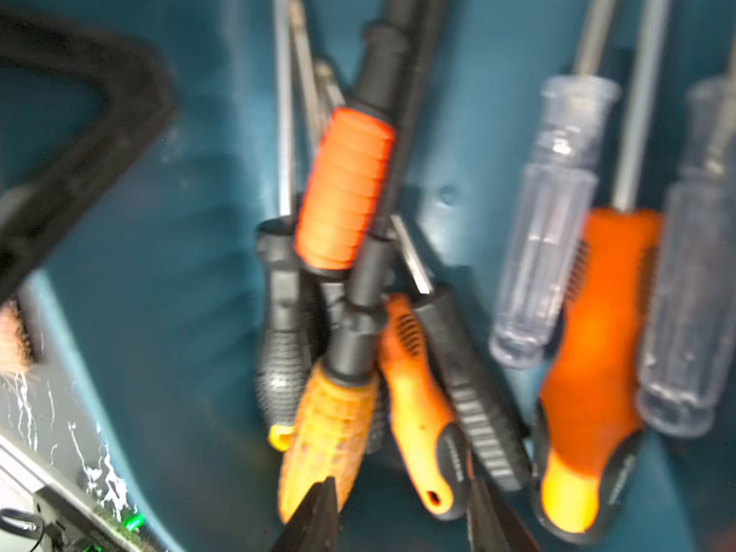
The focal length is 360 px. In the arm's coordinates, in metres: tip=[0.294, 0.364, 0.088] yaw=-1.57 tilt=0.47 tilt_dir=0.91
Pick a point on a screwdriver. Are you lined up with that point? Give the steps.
Screwdriver: at (719, 197)
Going straight down, the gripper lands at: (451, 418)
Offset right in the image ≈ 0.063 m
Offset up in the image ≈ 0.072 m
Image right, in the arm's axes = (cos(yaw), sin(yaw)) = (cos(-1.57), sin(-1.57)) = (0.001, -1.000)
Image up, in the arm's axes = (-sin(yaw), cos(yaw)) = (1.000, 0.001)
Move = offset right × image right + offset up × image up = 0.063 × (0.001, -1.000) + 0.072 × (1.000, 0.001) = (0.072, -0.063) m
Goal = tip + move = (0.294, 0.364) + (0.072, -0.063) = (0.366, 0.301) m
Distance to move = √(0.072² + (-0.063)²) = 0.096 m
Lined up (within 0.02 m)? 0.096 ≥ 0.02, so no
